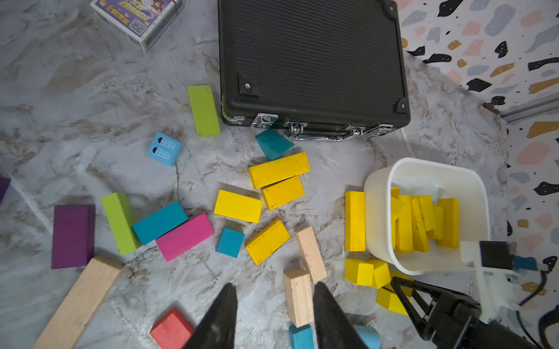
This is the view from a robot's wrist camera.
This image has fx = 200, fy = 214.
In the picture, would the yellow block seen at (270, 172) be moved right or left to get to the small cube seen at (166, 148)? left
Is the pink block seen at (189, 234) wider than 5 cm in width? no
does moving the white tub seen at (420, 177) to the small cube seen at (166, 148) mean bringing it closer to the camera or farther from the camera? closer
